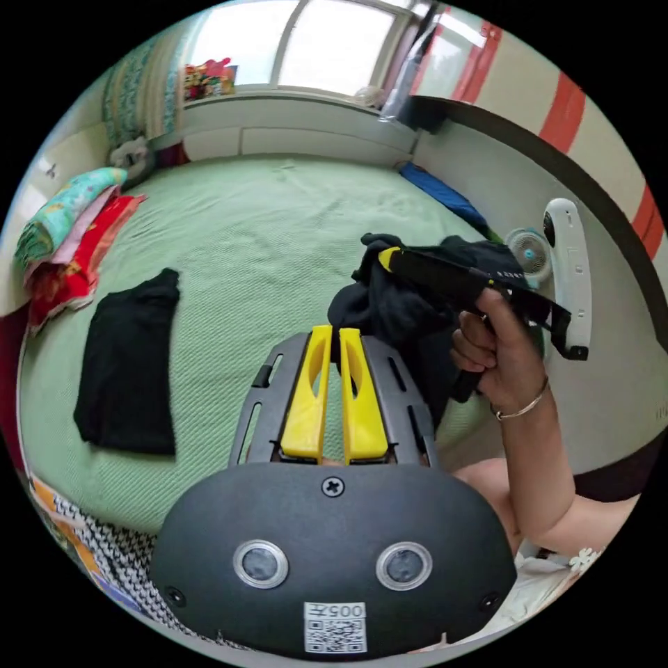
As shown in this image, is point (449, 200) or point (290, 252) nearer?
point (290, 252)

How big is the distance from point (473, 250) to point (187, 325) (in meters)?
0.668

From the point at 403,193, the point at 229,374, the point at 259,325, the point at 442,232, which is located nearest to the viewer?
the point at 229,374

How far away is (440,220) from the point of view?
31.79 inches

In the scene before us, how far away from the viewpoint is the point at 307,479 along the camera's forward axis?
1.91 inches

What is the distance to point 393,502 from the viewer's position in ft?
0.141

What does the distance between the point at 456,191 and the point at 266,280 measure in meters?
1.427

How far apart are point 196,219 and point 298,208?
33.7 cm

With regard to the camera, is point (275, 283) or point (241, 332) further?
point (275, 283)

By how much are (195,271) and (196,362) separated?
0.738ft

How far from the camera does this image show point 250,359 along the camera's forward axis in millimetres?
310

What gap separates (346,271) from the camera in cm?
45.5

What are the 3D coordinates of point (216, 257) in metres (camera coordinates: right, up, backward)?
(-0.284, 0.197, -0.390)

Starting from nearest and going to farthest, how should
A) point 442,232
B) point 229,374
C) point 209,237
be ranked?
point 229,374, point 209,237, point 442,232

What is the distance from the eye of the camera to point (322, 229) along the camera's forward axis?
1.711ft

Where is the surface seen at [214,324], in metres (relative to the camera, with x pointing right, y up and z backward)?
(-0.224, 0.029, -0.319)

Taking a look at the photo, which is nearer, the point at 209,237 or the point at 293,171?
the point at 209,237

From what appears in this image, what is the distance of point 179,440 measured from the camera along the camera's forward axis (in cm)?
22.4

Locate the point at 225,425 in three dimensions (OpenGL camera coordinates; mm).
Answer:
(-171, -130, -256)

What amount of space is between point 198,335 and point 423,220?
0.941 metres

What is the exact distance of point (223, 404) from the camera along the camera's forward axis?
26.9cm

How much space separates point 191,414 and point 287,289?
0.294 metres

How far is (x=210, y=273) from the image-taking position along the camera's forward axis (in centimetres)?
36.6
